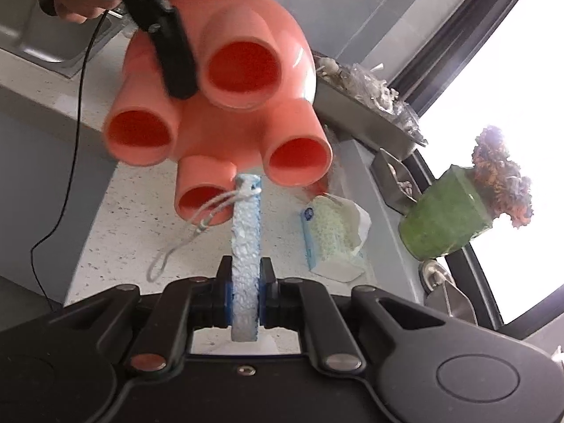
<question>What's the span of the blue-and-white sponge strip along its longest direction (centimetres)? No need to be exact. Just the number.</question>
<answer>6</answer>
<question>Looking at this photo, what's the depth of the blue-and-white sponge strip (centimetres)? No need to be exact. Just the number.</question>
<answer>11</answer>
